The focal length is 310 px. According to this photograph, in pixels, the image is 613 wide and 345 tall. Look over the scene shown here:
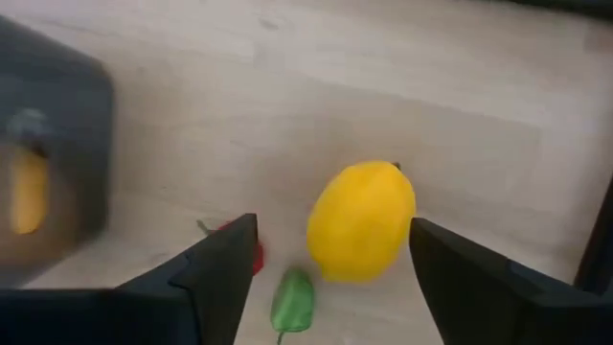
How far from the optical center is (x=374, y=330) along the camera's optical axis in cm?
20.9

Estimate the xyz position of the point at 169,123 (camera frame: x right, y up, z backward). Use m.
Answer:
(-0.088, 0.033, -0.195)

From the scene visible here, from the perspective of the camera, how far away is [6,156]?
12.5 centimetres

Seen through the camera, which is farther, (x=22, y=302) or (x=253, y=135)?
(x=253, y=135)

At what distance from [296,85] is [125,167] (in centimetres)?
12.2

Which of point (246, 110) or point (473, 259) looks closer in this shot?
point (473, 259)

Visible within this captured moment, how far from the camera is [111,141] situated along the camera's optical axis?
0.20 m

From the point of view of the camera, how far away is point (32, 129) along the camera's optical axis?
0.14 meters

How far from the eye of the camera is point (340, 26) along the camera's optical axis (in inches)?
7.19

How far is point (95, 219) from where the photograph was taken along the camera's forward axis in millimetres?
194

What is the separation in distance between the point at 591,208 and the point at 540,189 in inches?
1.29

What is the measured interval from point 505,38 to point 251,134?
0.527 feet

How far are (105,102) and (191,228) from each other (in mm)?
93

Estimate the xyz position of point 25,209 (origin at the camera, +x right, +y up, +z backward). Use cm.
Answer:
(-12.8, -1.6, -13.9)

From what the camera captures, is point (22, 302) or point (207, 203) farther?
point (207, 203)

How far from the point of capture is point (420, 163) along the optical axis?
0.19 meters

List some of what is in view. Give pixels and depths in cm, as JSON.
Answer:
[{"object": "fruit", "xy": [361, 220], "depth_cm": 15.8}]

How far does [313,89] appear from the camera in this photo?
188 mm
